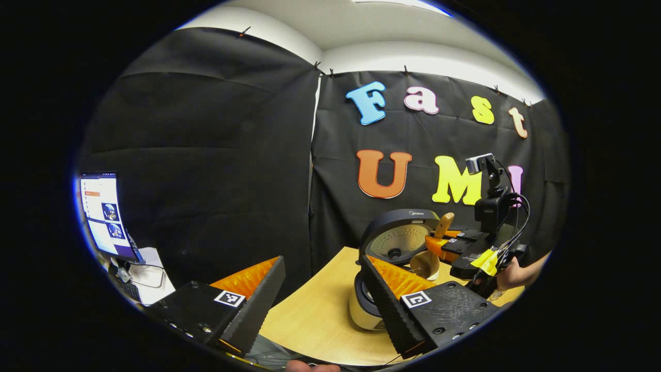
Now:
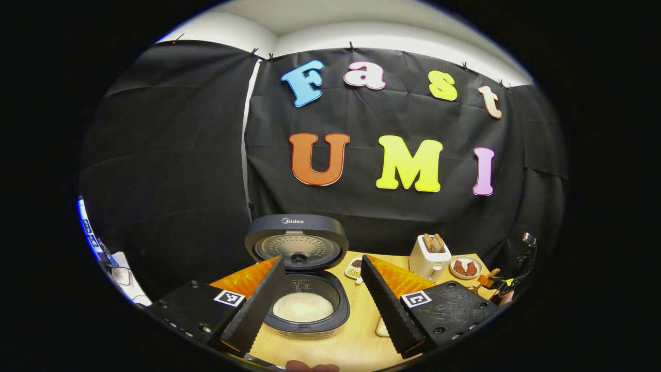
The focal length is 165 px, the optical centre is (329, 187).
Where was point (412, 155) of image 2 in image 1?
[461, 173]
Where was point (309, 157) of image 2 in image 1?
[375, 172]
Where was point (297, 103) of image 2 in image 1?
[363, 121]
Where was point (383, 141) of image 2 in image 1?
[439, 161]
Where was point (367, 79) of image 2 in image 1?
[423, 104]
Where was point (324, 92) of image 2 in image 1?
[387, 113]
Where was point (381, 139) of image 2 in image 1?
[437, 159]
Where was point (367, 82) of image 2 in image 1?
[424, 107]
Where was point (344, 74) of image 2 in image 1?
[403, 97]
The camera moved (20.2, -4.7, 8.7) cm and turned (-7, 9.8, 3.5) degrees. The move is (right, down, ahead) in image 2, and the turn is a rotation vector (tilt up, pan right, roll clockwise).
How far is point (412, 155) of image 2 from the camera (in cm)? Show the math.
Same point in image 1: (461, 173)
Lens distortion: too large to triangulate
Estimated depth ≈ 72.1 cm
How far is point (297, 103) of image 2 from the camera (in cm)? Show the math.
Same point in image 1: (363, 121)
Lens distortion: too large to triangulate
Estimated depth ≈ 80.3 cm
